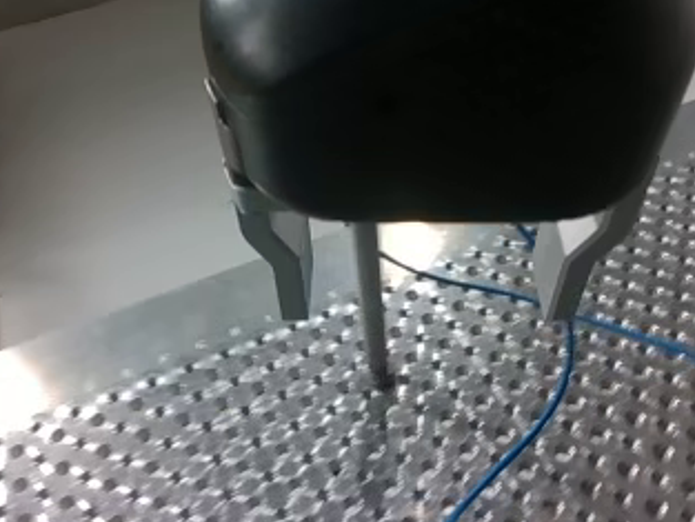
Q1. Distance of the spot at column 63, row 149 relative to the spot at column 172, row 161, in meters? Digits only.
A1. 0.3

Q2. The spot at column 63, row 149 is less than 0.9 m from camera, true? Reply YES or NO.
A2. NO

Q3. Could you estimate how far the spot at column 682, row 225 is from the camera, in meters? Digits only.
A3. 0.4

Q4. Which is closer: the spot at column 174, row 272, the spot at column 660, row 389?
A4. spot at column 660, row 389

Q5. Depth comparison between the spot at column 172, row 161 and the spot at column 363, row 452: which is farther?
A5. spot at column 172, row 161

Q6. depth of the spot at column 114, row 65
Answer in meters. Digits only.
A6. 2.0

